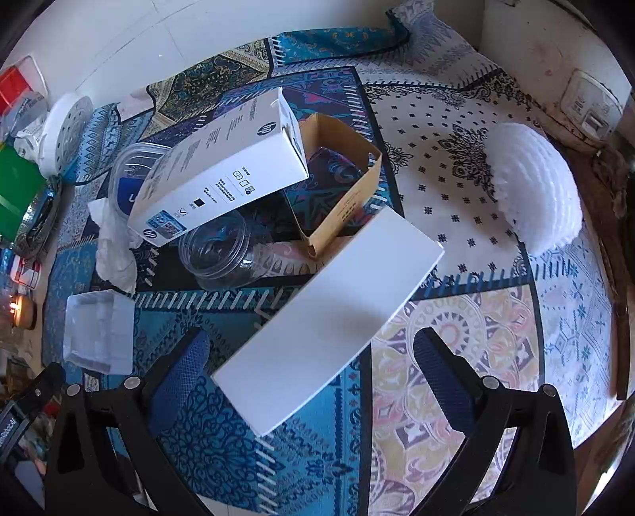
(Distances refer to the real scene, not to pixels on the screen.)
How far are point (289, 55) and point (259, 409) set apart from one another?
44.6cm

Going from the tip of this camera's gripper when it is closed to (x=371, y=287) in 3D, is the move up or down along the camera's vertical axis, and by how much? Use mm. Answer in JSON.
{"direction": "up", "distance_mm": 23}

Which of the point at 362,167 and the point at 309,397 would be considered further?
the point at 362,167

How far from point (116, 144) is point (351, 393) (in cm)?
54.5

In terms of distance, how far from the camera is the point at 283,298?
15.8 centimetres

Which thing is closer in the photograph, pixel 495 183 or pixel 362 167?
pixel 495 183

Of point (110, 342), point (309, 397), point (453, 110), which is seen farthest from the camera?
point (453, 110)

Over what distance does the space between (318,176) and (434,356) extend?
15.6cm

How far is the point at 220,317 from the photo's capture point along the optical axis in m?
0.160

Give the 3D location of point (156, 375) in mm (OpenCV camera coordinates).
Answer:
(-55, 41, 68)

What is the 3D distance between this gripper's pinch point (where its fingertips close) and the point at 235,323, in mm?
59

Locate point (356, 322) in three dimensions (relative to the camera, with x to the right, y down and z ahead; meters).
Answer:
(0.025, 0.033, 0.128)

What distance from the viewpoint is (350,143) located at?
16.5 centimetres

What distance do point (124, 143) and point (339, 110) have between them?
390 millimetres

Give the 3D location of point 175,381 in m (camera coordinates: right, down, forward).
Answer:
(-0.050, 0.044, 0.073)

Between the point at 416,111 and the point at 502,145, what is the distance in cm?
12.5

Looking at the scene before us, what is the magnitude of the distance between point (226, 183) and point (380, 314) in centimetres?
10.5

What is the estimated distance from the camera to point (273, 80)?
0.277 meters

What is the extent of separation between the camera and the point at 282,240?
0.568 feet

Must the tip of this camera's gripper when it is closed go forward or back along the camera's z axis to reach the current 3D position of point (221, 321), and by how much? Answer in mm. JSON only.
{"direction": "forward", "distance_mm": 30}

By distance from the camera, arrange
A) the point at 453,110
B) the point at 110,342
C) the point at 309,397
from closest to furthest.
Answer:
the point at 309,397
the point at 110,342
the point at 453,110

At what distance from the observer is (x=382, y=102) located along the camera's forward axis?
0.715ft

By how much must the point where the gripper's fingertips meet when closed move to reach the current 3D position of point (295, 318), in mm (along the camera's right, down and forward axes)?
(-10, -5, 4)

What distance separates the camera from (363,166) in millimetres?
172

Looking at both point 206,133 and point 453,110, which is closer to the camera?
point 206,133

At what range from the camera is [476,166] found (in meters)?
0.170

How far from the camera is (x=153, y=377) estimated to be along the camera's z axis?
6.7 centimetres
